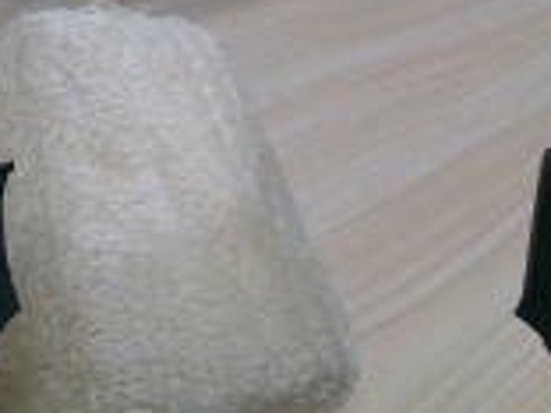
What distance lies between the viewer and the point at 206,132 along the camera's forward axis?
0.128 m

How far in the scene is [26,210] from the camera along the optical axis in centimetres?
11.7

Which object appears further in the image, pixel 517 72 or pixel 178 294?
pixel 517 72

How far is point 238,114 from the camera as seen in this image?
0.449ft

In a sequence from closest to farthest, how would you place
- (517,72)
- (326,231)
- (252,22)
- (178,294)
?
(178,294) < (326,231) < (252,22) < (517,72)

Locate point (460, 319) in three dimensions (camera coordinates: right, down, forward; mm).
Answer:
(49, 30, 214)

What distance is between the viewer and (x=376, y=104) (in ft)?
0.769

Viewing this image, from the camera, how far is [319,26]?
23.9 centimetres

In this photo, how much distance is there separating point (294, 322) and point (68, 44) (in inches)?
2.35

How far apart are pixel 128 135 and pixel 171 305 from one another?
2.9 centimetres

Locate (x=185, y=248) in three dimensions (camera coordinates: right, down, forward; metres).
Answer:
(-0.014, 0.006, 0.115)

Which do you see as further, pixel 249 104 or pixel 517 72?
pixel 517 72

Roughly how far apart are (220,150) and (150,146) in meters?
0.012

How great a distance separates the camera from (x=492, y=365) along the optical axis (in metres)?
0.212

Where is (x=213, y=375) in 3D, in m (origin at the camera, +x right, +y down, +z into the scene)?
(-0.009, 0.023, 0.106)

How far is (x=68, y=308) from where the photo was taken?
0.110 m

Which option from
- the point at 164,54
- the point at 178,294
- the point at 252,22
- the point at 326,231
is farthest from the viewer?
the point at 252,22

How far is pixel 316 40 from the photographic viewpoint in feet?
0.773

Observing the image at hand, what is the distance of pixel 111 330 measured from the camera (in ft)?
0.354

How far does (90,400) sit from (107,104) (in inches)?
1.86

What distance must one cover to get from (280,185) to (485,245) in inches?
4.26

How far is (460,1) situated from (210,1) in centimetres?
9.8

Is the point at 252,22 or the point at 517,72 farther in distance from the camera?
the point at 517,72
